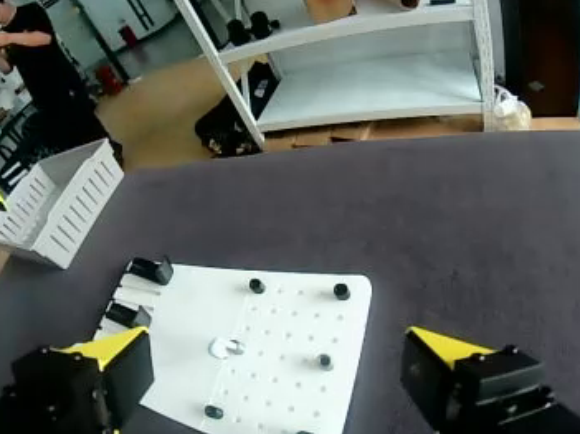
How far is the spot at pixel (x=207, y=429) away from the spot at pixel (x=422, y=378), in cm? About 22.7 centimeters.
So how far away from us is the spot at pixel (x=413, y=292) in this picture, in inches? About 10.5 inches.
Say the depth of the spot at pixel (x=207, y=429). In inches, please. About 9.6 inches.
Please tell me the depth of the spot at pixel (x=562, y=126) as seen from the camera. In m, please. About 1.165 meters.
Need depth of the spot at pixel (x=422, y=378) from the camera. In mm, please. About 88 millimeters.
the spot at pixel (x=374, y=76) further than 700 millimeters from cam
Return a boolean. True
